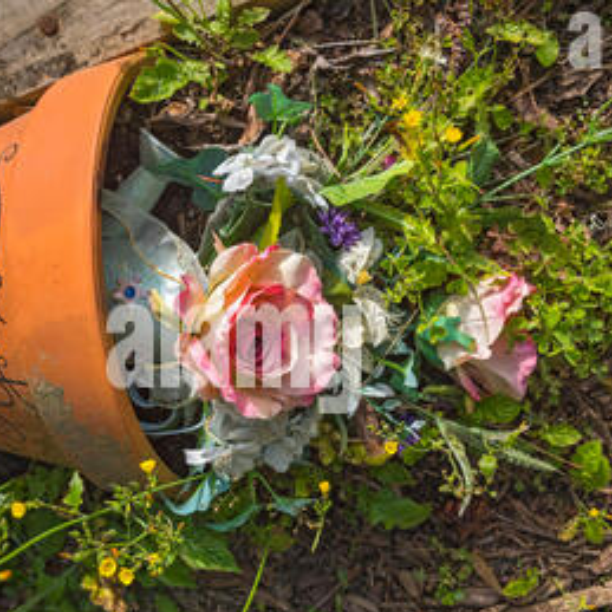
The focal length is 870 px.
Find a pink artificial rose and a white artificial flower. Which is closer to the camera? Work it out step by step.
Pink artificial rose: pixel (258, 331), depth ≈ 39.0 cm
White artificial flower: pixel (254, 440), depth ≈ 43.5 cm
Comparison: 39.0 < 43.5
Closer: pink artificial rose
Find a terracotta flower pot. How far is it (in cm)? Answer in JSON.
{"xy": [15, 287], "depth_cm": 38.8}
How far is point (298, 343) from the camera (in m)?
0.40
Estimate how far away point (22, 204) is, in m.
0.39
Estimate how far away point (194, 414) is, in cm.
44.5
